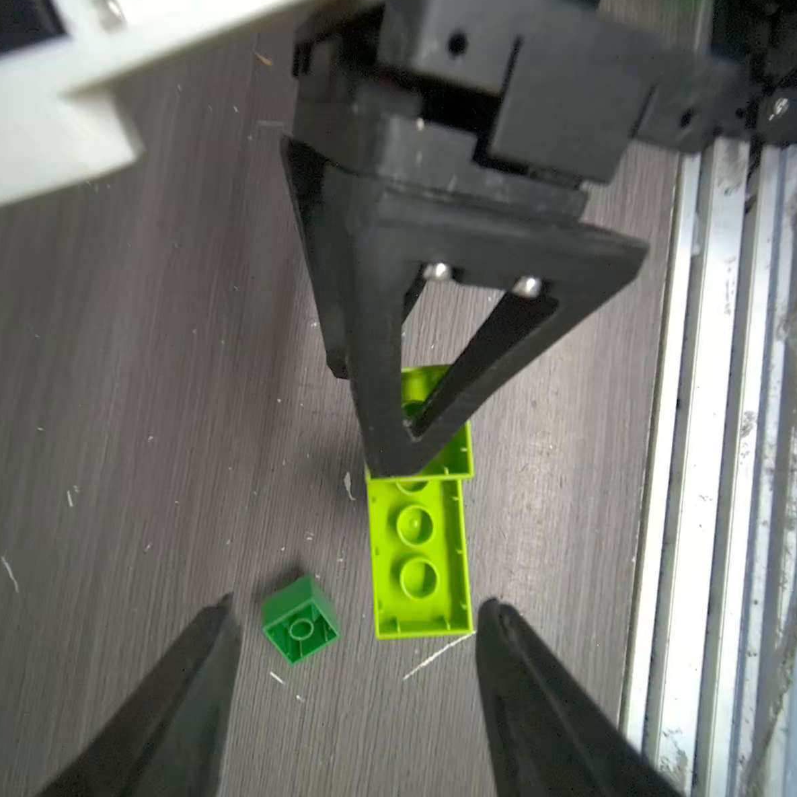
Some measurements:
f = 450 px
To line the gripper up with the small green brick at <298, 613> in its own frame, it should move 26mm to the left and 126mm down.
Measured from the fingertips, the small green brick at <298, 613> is 163mm away.
